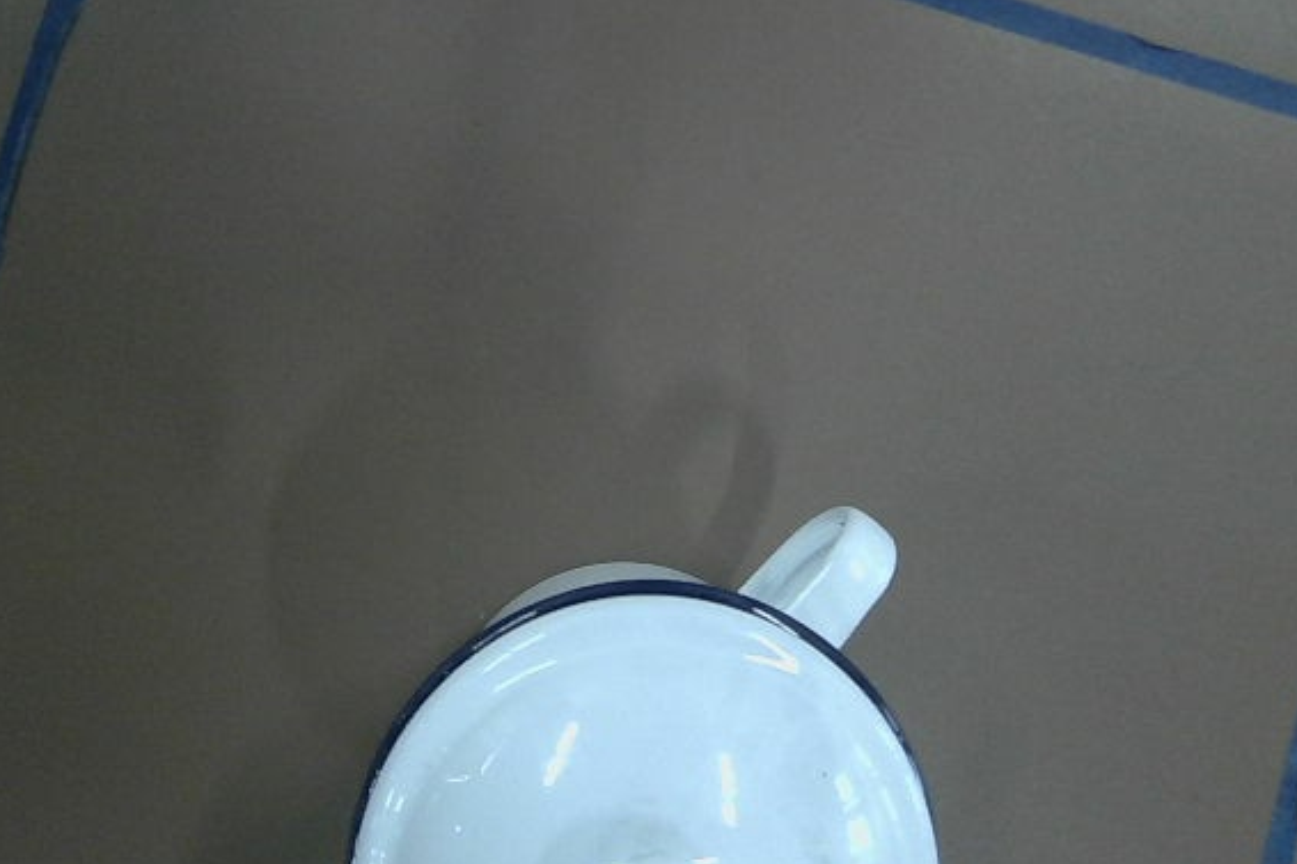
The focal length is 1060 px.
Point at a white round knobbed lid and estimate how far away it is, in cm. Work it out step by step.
Position in the image: (654, 812)
Endpoints: (379, 765), (913, 765)
Size in the image = 913 - 379 = 534 px
Actual size: about 9.7 cm
Depth = focal length * actual size / size in the image = 1060 * 9.7 / 534 = 19.3 cm
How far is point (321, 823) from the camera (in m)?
0.31
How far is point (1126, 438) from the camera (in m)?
0.32
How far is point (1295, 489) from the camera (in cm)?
32.5
